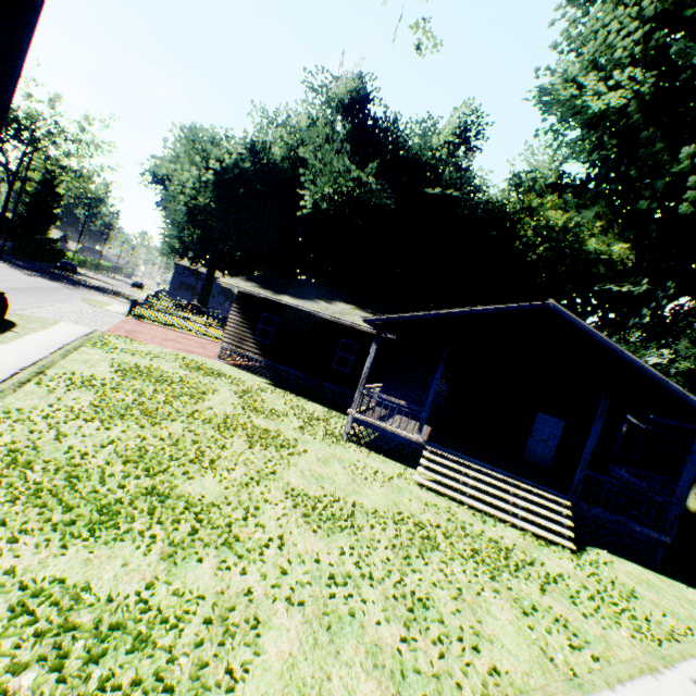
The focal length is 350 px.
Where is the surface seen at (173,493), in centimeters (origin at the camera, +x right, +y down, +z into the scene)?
(-308, 256, 613)

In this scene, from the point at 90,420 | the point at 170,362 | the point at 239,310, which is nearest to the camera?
the point at 90,420

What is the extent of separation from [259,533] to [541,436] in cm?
1415

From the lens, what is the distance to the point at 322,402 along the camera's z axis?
18.5 m

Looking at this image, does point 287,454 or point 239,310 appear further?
point 239,310

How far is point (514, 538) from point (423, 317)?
6.92 m

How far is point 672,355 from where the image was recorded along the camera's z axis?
169 feet

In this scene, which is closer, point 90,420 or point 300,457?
point 90,420

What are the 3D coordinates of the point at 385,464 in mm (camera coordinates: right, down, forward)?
(1255, 3911, 11641)

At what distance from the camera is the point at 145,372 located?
507 inches

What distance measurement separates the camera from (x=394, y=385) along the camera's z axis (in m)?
17.6

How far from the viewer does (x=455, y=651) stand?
468cm

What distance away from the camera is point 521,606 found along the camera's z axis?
614 cm

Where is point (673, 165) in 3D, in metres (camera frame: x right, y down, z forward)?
(16.63, -9.30, 17.77)

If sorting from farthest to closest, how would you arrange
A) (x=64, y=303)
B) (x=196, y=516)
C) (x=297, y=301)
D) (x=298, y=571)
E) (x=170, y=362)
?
(x=64, y=303)
(x=297, y=301)
(x=170, y=362)
(x=196, y=516)
(x=298, y=571)

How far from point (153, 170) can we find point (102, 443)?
2127 inches

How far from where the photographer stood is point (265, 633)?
4031mm

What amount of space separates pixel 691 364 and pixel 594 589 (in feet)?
201

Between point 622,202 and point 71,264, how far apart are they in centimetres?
6686

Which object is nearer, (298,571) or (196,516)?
(298,571)

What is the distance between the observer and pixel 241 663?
356 centimetres

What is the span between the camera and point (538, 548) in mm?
8961

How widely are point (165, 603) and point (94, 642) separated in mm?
748
